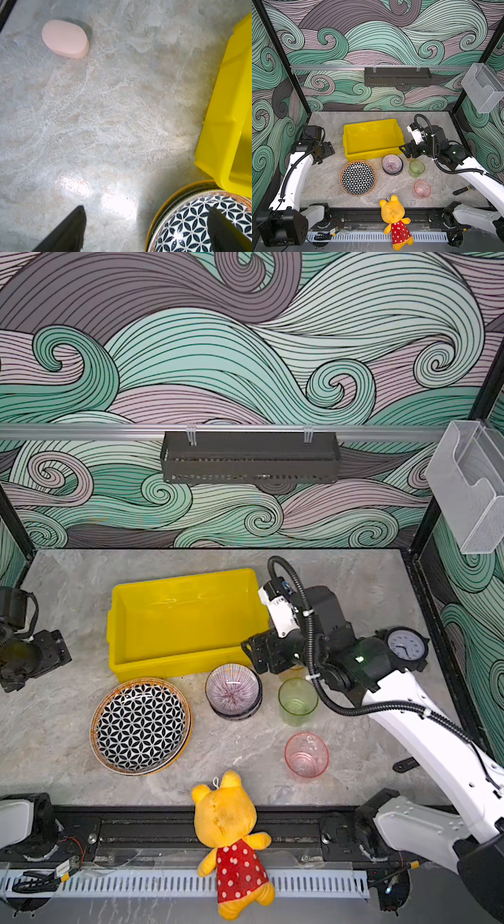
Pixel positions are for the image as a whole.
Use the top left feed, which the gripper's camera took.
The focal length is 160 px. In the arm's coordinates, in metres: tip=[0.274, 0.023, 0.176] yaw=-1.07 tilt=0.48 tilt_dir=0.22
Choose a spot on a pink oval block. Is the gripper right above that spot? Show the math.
Pink oval block: pixel (64, 39)
Where the gripper would land: (129, 156)
Error right in the picture: about -0.090 m
Error up in the picture: about 0.161 m
Picture right, in the arm's axes = (cos(yaw), sin(yaw)) = (cos(-1.07), sin(-1.07)) = (0.480, -0.877)
Picture up, in the arm's axes = (-sin(yaw), cos(yaw)) = (0.877, 0.480)
Move = error right * picture right + error up * picture up = -0.090 * (0.480, -0.877) + 0.161 * (0.877, 0.480) = (0.098, 0.156) m
New position = tip + move = (0.274, 0.023) + (0.098, 0.156) = (0.372, 0.179) m
Length of the move = sqrt(0.098^2 + 0.156^2) = 0.184 m
Lined up (within 0.02 m)? 0.184 >= 0.02, so no
